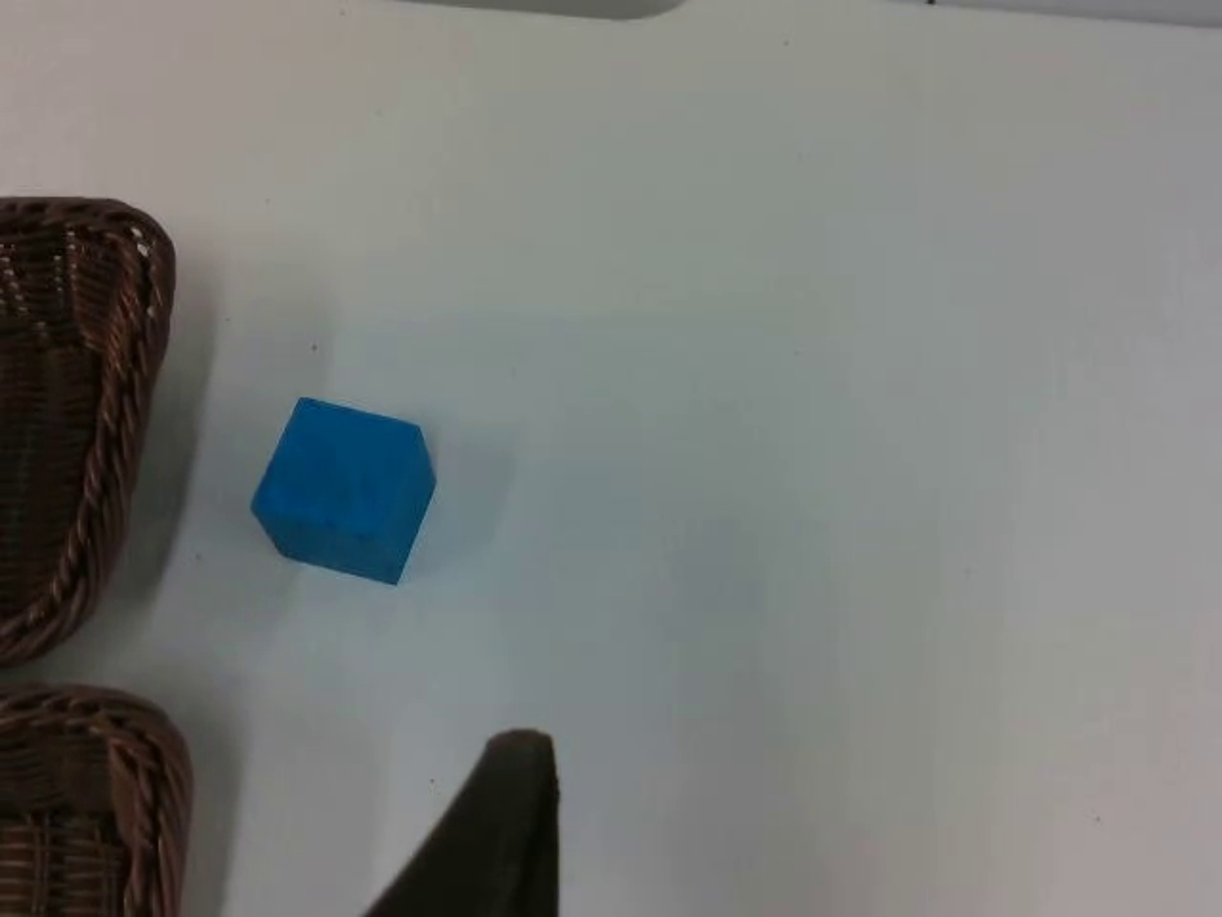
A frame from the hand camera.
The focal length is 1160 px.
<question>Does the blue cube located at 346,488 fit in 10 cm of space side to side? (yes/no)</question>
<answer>yes</answer>
